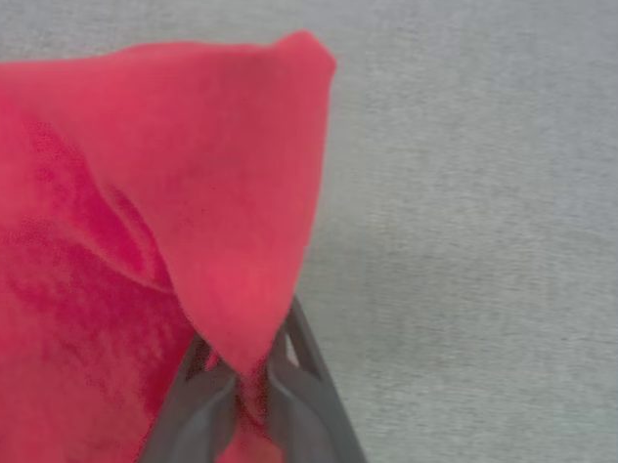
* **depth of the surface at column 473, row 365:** 0.216 metres
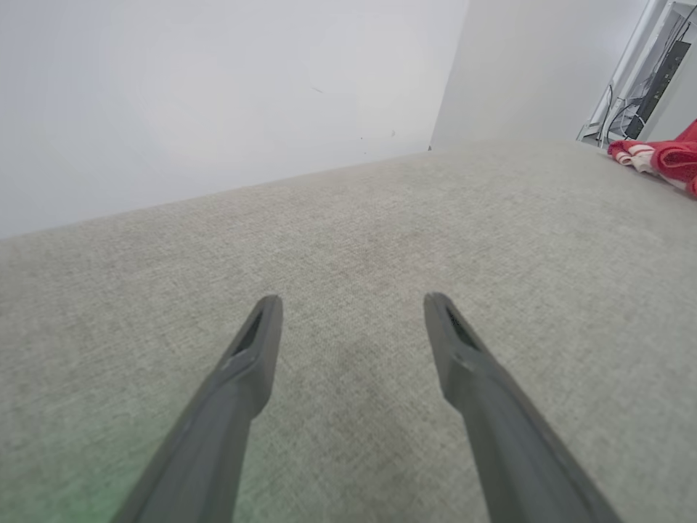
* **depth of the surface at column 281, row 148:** 0.402 metres
